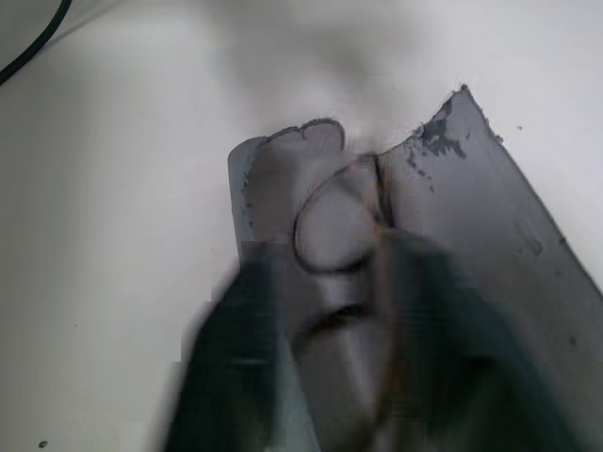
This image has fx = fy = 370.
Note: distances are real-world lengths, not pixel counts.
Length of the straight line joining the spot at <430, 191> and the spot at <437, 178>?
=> 0.7 centimeters
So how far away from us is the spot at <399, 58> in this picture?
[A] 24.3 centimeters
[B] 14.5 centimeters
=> [A]
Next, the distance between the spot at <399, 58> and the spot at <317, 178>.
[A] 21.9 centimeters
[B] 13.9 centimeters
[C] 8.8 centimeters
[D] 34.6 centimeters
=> [B]
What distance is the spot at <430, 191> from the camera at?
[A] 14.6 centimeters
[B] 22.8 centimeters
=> [A]
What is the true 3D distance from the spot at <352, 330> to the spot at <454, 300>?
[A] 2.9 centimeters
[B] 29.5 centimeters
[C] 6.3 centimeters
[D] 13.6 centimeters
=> [C]
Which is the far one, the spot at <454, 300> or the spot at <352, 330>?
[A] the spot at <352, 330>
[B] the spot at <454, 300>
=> [A]
